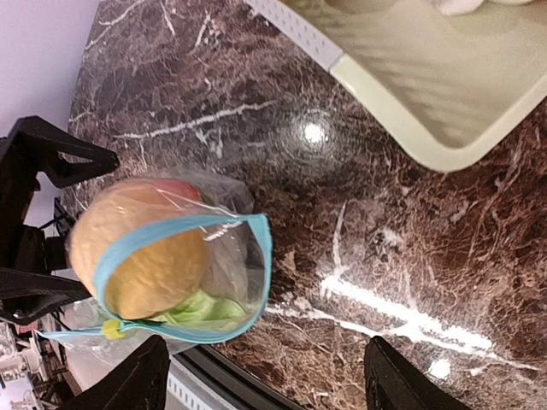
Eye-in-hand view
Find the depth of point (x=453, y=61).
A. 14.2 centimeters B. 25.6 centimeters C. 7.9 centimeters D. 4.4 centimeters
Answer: A. 14.2 centimeters
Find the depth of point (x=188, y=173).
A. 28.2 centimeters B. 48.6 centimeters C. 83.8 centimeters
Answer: A. 28.2 centimeters
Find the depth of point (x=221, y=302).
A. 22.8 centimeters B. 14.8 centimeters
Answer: B. 14.8 centimeters
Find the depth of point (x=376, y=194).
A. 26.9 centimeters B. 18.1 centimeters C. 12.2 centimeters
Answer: B. 18.1 centimeters
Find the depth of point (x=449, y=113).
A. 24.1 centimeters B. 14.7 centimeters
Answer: B. 14.7 centimeters
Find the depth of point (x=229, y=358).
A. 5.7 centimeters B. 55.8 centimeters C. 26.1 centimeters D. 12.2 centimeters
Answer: C. 26.1 centimeters
